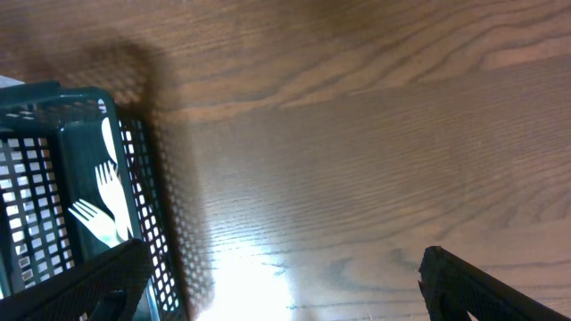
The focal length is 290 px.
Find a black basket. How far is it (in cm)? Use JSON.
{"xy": [52, 148], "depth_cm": 30.8}
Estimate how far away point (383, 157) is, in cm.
32.0
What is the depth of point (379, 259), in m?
0.328
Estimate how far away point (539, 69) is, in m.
0.311
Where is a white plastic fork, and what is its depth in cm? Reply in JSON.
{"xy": [90, 215], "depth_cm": 31.2}
